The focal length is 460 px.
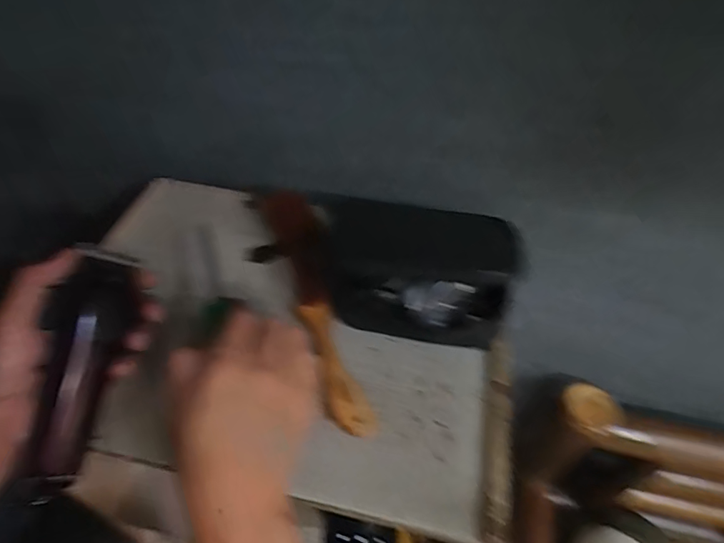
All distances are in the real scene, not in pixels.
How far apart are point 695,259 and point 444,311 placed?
13.91 inches

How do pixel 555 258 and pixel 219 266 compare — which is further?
pixel 555 258

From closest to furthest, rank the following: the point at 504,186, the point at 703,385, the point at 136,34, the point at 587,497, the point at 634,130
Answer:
the point at 136,34
the point at 634,130
the point at 504,186
the point at 703,385
the point at 587,497

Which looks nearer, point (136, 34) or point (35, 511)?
point (136, 34)

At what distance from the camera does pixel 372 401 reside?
0.376 metres

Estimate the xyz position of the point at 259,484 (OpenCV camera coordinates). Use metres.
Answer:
(-0.063, 0.132, 0.288)

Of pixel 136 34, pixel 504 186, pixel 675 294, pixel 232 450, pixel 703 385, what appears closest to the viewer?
pixel 232 450

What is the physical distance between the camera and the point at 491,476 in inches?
13.43

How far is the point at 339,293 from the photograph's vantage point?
17.07 inches

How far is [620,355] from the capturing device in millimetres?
654

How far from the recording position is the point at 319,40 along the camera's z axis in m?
0.453

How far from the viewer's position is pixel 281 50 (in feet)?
1.474

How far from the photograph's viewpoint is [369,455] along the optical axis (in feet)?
1.138

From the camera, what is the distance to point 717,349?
617mm

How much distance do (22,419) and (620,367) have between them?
69.6cm

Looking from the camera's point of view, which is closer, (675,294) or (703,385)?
(675,294)

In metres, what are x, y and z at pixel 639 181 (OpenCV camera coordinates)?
(0.286, -0.092, 0.479)

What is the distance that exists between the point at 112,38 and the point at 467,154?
1.133ft

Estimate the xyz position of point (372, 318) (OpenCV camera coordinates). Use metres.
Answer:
(0.010, 0.042, 0.420)

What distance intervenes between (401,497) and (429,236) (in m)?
0.226

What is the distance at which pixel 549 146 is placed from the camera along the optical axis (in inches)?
18.86

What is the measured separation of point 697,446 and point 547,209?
423 mm

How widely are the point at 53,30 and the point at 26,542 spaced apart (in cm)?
60.3
